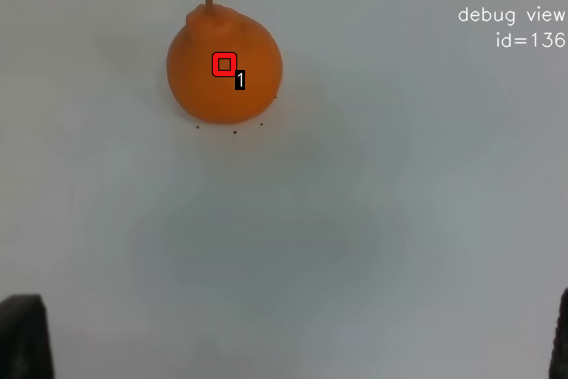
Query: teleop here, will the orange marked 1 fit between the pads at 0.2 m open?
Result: yes
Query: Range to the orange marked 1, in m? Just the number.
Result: 0.465
